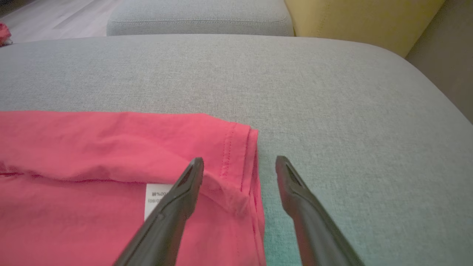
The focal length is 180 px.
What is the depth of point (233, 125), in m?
0.153
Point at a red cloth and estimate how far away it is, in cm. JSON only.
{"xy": [82, 159], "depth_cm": 14.3}
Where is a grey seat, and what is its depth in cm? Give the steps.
Position in the image: (142, 17)
Edges: (110, 17), (290, 17)
Size in pixels = 290 - 110 = 180 px
Actual size ≈ 51.2 cm
Depth = focal length * actual size / size in pixels = 180 * 51.2 / 180 = 51.2 cm
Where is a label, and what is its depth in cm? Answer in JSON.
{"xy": [156, 189], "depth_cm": 12.9}
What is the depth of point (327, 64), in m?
0.270
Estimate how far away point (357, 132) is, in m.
0.189
